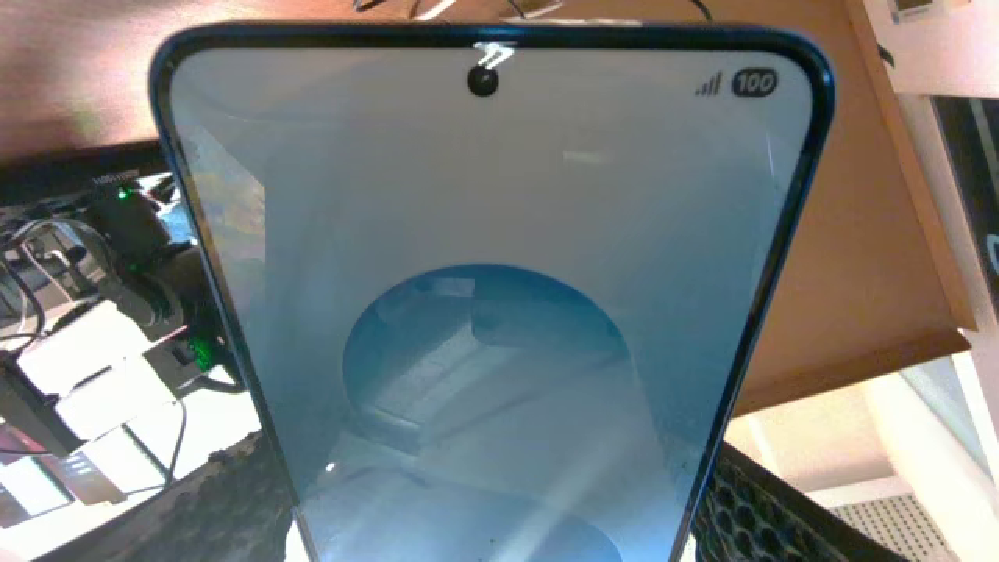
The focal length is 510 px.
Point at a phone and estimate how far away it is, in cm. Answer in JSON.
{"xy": [494, 200], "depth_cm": 6.4}
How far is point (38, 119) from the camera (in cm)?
32.5
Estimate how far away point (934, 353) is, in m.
0.84
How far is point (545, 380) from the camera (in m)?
0.08
